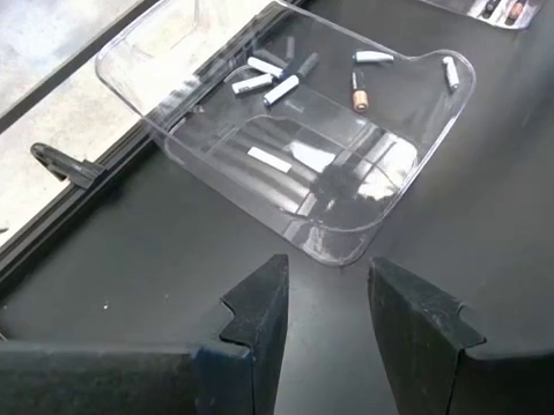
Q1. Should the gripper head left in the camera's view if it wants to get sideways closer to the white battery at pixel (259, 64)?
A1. yes

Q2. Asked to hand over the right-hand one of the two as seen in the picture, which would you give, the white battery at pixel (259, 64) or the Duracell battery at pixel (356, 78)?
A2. the Duracell battery

